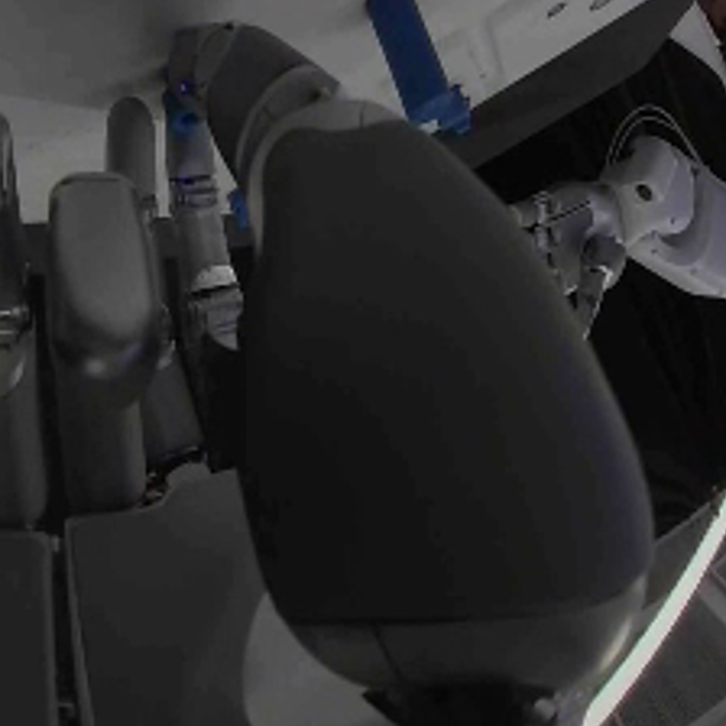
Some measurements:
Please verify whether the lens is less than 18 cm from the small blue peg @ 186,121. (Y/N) Y
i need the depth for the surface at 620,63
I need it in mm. 473 mm
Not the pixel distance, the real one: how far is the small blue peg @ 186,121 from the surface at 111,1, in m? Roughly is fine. 0.05 m
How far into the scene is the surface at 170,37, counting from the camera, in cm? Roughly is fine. 9 cm
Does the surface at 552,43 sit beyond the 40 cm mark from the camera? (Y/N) N
